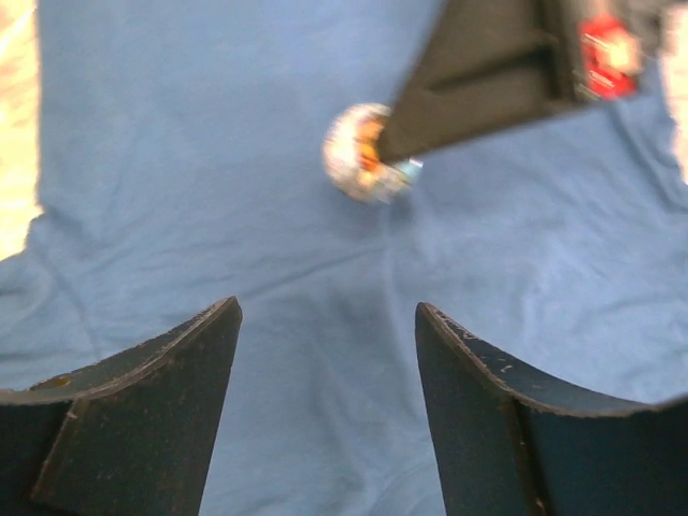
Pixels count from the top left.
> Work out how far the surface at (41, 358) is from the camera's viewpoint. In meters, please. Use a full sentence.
Looking through the camera, the surface at (41, 358) is about 0.221 metres away.
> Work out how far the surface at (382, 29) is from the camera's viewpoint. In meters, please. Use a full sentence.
Looking through the camera, the surface at (382, 29) is about 0.297 metres away.
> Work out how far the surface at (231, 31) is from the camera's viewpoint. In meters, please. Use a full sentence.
Looking through the camera, the surface at (231, 31) is about 0.267 metres away.
